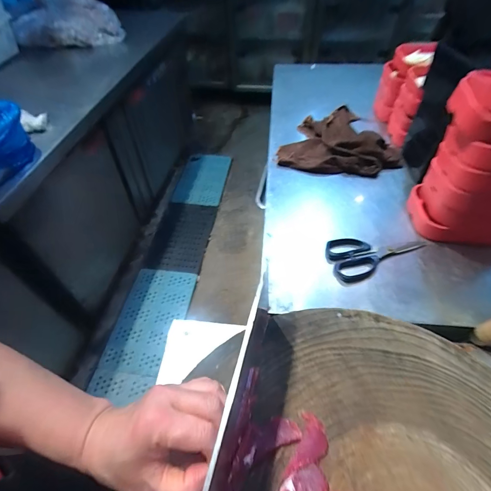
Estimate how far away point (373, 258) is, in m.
0.501
